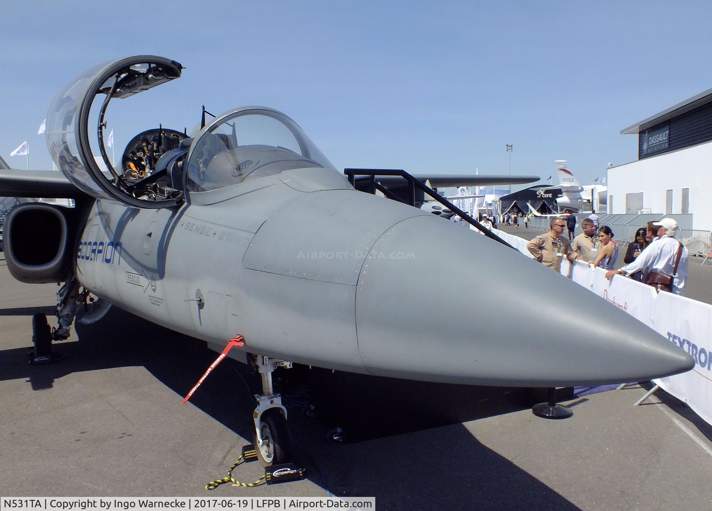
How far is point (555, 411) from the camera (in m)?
4.320
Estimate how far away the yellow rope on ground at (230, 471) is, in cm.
319.5
